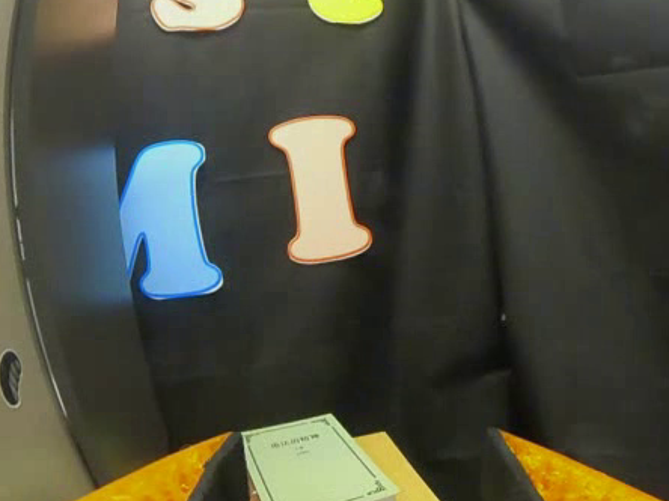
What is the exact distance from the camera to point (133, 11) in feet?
1.95

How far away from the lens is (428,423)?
742mm

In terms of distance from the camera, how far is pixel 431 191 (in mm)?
730

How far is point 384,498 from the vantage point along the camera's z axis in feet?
0.88

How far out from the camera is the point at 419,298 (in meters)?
0.74

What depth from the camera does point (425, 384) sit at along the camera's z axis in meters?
0.74
